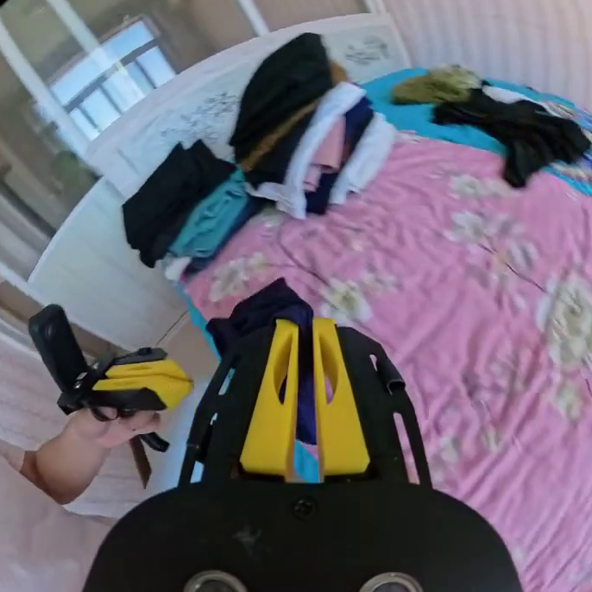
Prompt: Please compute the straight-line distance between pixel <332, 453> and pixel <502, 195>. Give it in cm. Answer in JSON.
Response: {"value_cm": 62.7}

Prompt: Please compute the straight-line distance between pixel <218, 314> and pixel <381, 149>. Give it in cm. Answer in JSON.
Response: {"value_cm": 61.4}

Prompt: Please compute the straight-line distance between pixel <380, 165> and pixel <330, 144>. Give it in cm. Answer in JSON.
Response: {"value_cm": 20.5}

